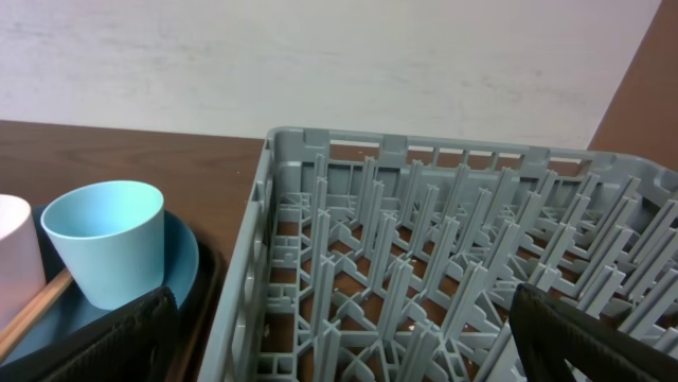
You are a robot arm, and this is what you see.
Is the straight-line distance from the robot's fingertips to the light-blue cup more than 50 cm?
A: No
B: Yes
A
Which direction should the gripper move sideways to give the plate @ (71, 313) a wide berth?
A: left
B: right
B
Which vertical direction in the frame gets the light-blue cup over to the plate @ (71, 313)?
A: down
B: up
A
